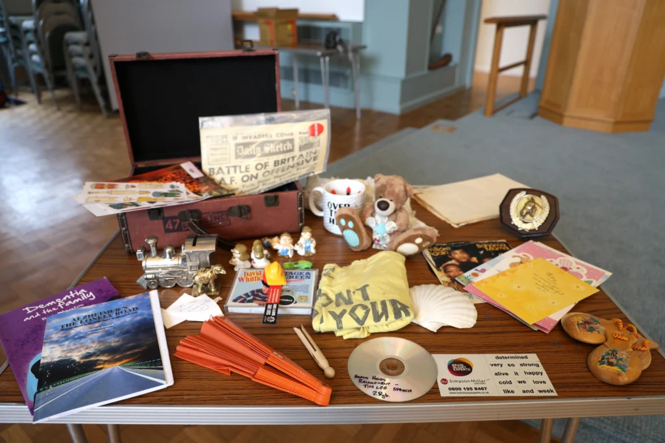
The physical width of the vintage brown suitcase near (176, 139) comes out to 32.2 cm.
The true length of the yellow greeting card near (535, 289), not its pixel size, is 18.8 cm.
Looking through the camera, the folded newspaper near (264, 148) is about 100.5 cm away.
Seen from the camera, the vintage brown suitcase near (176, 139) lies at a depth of 121.9 cm.
